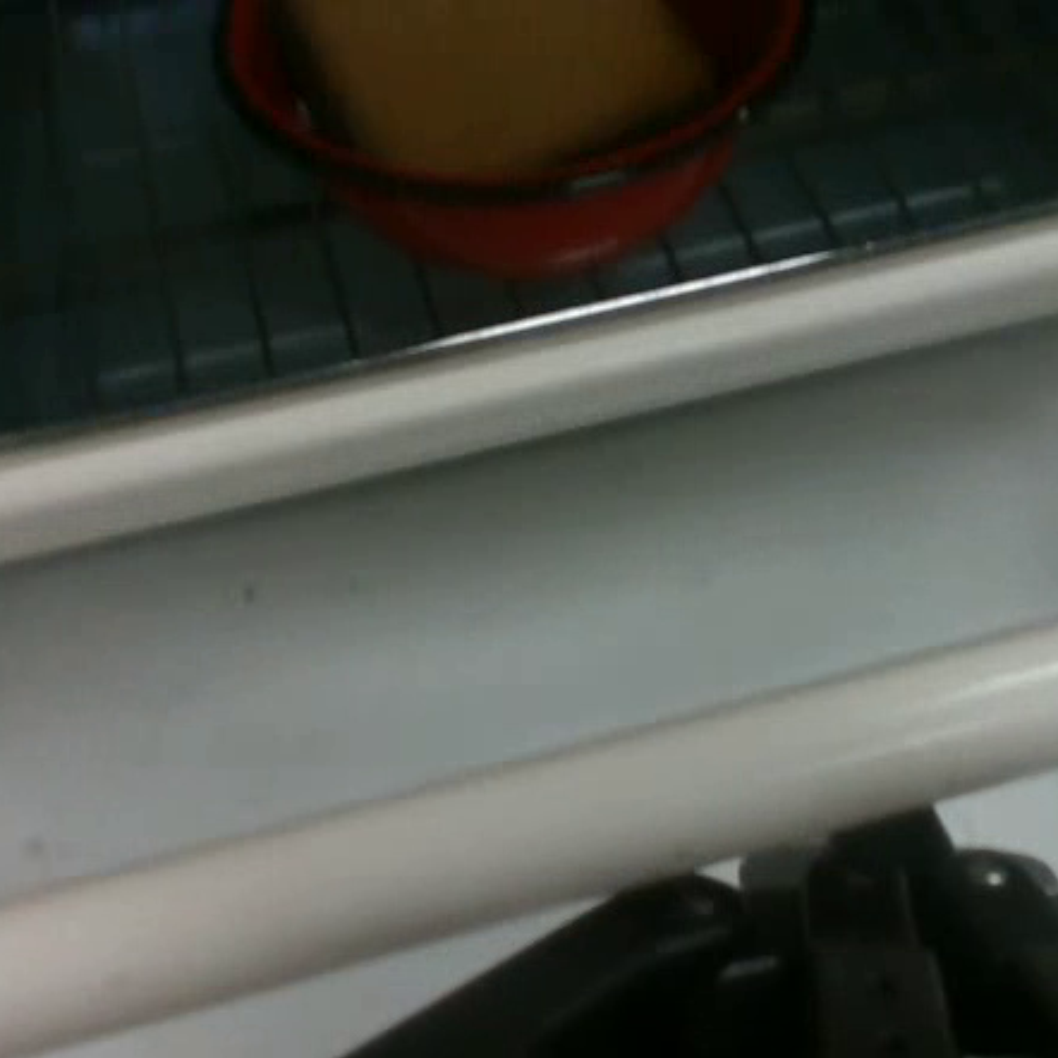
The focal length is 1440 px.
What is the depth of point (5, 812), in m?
0.371
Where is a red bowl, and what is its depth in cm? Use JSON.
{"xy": [573, 216], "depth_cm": 34.8}
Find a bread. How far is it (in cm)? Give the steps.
Position in the image: (451, 84)
Opposite edges: (307, 86), (709, 86)
Size in pixels = 709 - 307 = 402 px
True size ≈ 10.7 cm
Distance = focal length * true size / size in pixels = 1440 * 10.7 / 402 = 38.3 cm
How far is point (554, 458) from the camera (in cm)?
43.3
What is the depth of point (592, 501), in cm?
42.4
